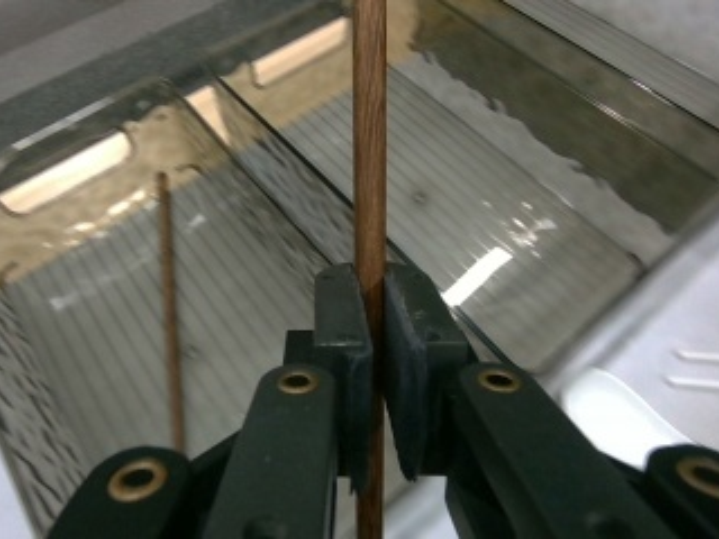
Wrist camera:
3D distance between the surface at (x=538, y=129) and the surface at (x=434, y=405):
28.7cm
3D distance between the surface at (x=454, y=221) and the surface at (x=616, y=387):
13.3cm
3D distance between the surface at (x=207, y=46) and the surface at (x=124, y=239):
136.0cm
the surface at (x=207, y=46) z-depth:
145.7cm
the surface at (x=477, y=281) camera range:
30.4cm
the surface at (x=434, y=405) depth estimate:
7.7cm
